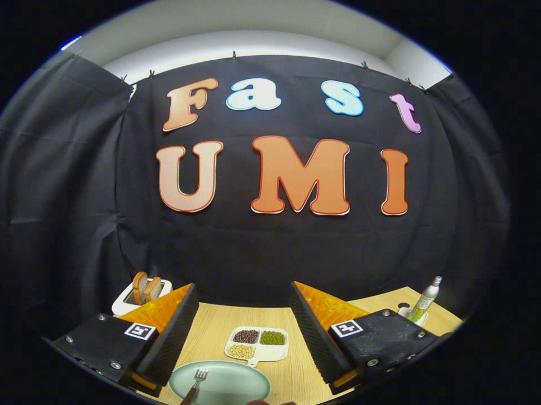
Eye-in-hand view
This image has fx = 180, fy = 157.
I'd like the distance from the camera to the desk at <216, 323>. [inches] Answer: 17.4
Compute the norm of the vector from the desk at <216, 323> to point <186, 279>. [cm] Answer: 33.2
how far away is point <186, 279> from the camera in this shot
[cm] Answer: 69.6
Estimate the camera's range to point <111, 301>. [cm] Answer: 52.5
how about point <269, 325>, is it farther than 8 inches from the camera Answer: yes
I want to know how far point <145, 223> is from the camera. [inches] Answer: 27.8
